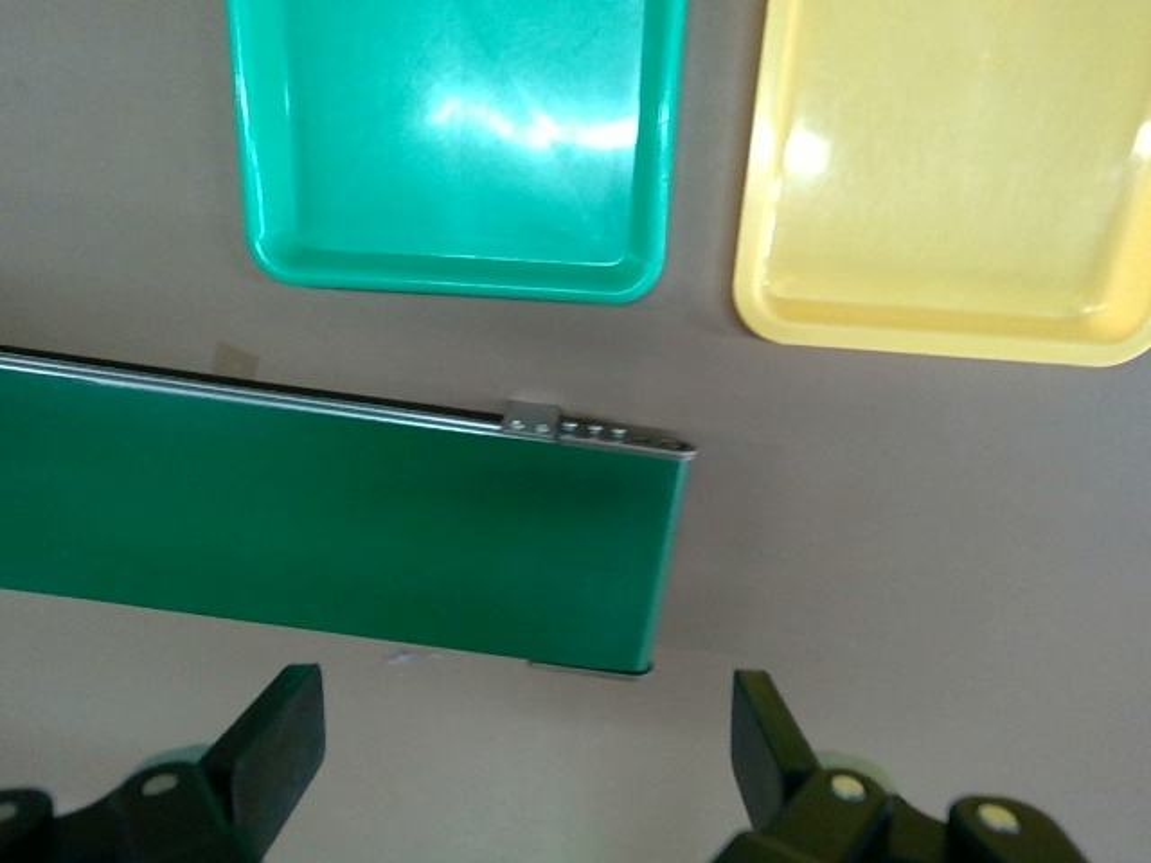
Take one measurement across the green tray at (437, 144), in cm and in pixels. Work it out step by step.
Physical size ≈ 25.0 cm
Opposite edges: (240, 151), (671, 151)
Apparent size = 671 - 240 = 431 px
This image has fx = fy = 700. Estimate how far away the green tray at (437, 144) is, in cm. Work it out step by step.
Depth = focal length × physical size / apparent size = 700 × 25.0 / 431 = 40.6 cm
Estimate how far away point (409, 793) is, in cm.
57.5
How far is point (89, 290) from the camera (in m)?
0.455
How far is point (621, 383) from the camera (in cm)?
46.2
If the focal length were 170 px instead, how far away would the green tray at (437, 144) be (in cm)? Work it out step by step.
Depth = focal length × physical size / apparent size = 170 × 25.0 / 431 = 9.9 cm
